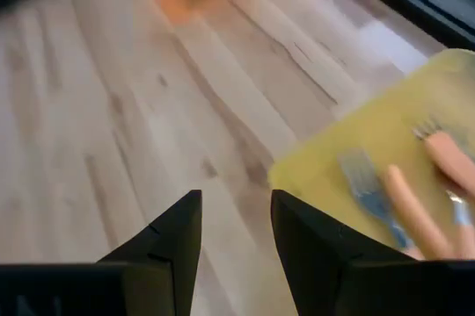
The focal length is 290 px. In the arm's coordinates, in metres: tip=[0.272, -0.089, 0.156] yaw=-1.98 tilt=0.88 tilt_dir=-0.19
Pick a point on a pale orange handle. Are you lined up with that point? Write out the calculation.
Pale orange handle: at (429, 237)
Spot straight below the gripper: (276, 264)
Error right in the image ≈ 0.116 m
Error up in the image ≈ 0.013 m
Image right, in the arm's axes = (cos(yaw), sin(yaw)) = (cos(-1.98), sin(-1.98)) = (-0.398, -0.917)
Image up, in the arm's axes = (-sin(yaw), cos(yaw)) = (0.917, -0.398)
Move = error right × image right + error up × image up = 0.116 × (-0.398, -0.917) + 0.013 × (0.917, -0.398) = (-0.034, -0.112) m
New position = tip + move = (0.272, -0.089) + (-0.034, -0.112) = (0.238, -0.201) m
Length of the move = √((-0.034)² + (-0.112)²) = 0.117 m
Lined up (within 0.02 m)? 0.117 ≥ 0.02, so no
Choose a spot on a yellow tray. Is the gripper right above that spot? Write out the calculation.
Yellow tray: at (449, 90)
Spot straight below the gripper: (276, 264)
Error right in the image ≈ 0.158 m
Error up in the image ≈ 0.130 m
Image right, in the arm's axes = (cos(yaw), sin(yaw)) = (cos(-1.98), sin(-1.98)) = (-0.398, -0.917)
Image up, in the arm's axes = (-sin(yaw), cos(yaw)) = (0.917, -0.398)
Move = error right × image right + error up × image up = 0.158 × (-0.398, -0.917) + 0.130 × (0.917, -0.398) = (0.056, -0.197) m
New position = tip + move = (0.272, -0.089) + (0.056, -0.197) = (0.328, -0.286) m
Length of the move = √(0.056² + (-0.197)²) = 0.205 m
Lined up (within 0.02 m)? 0.205 ≥ 0.02, so no
